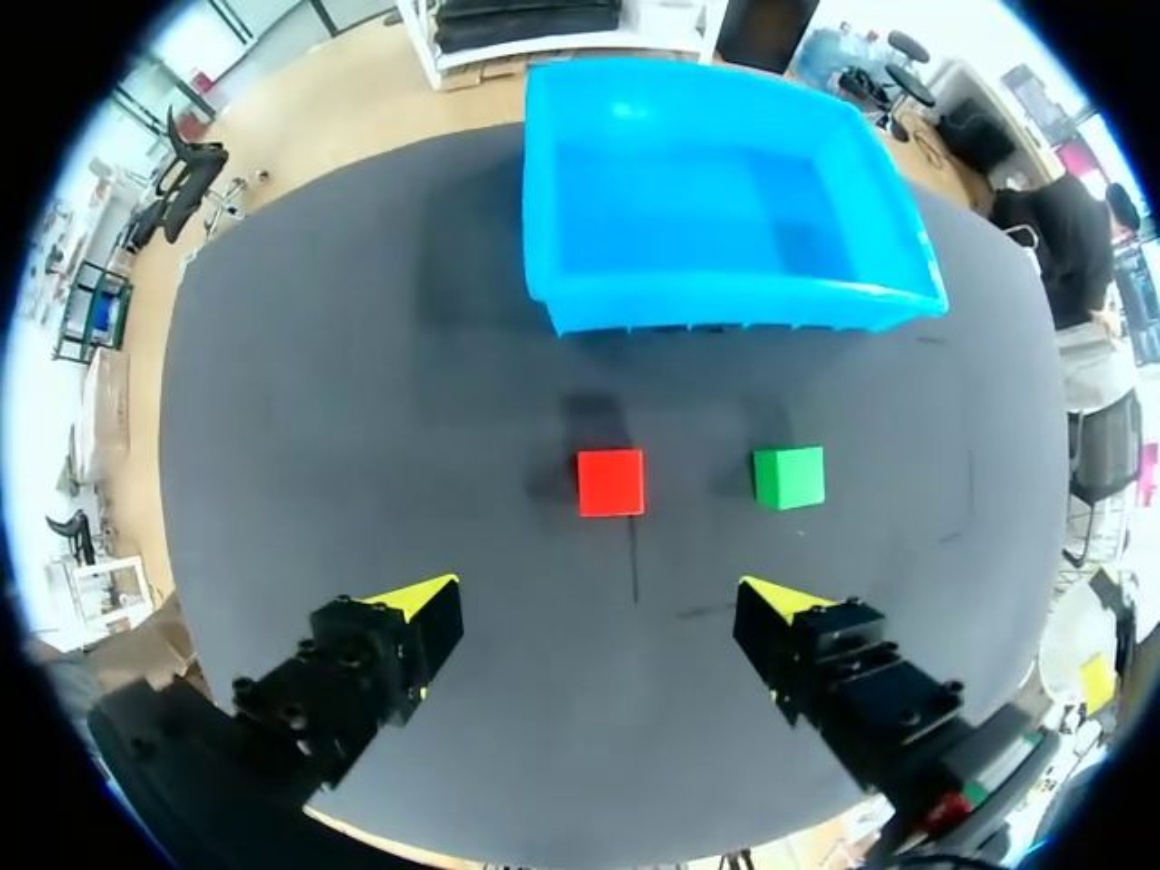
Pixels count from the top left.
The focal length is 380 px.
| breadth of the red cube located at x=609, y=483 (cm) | 3.0 |
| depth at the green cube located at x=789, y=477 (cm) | 17.2 |
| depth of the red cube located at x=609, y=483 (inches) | 6.7 |
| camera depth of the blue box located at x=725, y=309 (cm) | 17.0 |
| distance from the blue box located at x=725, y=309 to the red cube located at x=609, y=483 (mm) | 100 |
